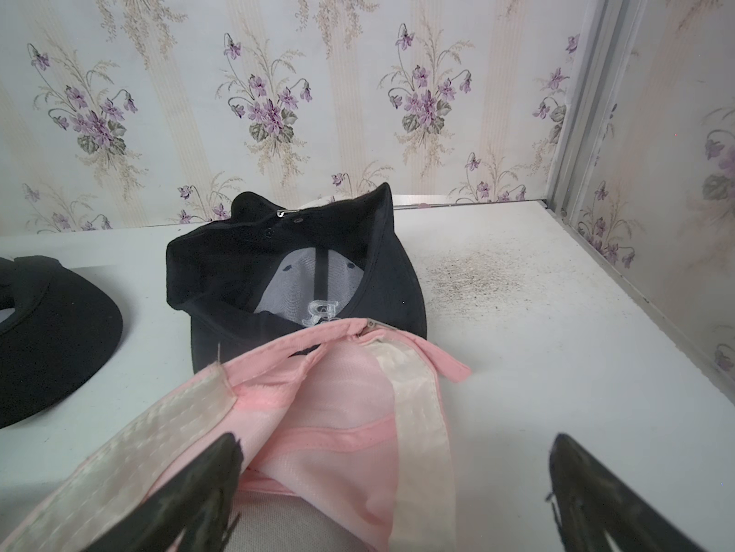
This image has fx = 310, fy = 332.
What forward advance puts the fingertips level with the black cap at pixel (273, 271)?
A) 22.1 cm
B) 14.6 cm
A
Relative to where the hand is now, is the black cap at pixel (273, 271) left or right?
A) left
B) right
A
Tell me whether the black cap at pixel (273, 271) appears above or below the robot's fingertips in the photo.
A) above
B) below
A
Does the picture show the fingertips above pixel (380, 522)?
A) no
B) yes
B
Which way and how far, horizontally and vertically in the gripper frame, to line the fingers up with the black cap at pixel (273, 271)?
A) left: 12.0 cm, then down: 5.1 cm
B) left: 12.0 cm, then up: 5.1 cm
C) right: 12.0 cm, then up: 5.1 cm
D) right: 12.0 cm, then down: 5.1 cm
A
